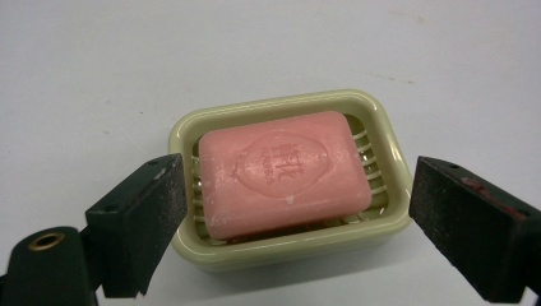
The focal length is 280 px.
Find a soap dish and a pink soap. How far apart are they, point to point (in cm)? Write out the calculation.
Soap dish: at (388, 158), depth ≈ 14.5 cm
Pink soap: at (281, 172), depth ≈ 12.6 cm
Offset in the image plane ≈ 5.7 cm
Depth offset = 14.5 - 12.6 = 1.9 cm
Distance = sqrt(offset in the image plane^2 + depth offset^2) = sqrt(5.7^2 + 1.9^2) = 6.0 cm
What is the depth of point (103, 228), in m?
0.06
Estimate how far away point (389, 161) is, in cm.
14.4
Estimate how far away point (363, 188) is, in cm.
12.6
